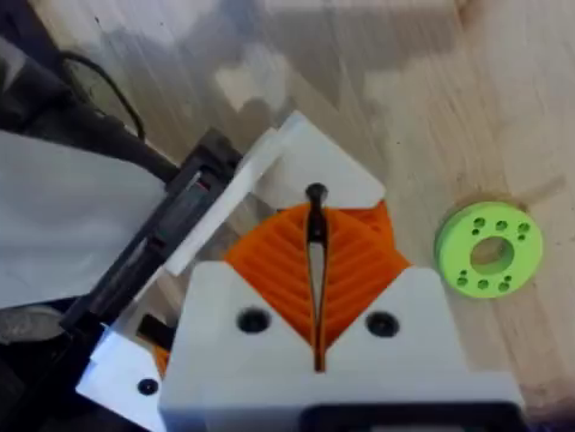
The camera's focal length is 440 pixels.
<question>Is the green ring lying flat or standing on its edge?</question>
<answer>The green ring is lying flat on the surface.</answer>
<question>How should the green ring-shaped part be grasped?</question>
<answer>It should be gripped gently across its outer rim or by one side of the ring through the central hole.</answer>
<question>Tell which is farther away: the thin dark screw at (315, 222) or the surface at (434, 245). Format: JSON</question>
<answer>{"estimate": "surface at (434, 245)"}</answer>
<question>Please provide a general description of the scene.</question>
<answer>A white gripper with orange ribbed fingers is positioned above a pale wooden surface, with a small dark object between its fingertips. A green ring with several small holes rests on the surface to the right. Dark equipment and a cable are visible on the left.</answer>
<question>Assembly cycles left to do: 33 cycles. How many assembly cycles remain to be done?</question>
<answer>There are 33 cycles left to do.</answer>
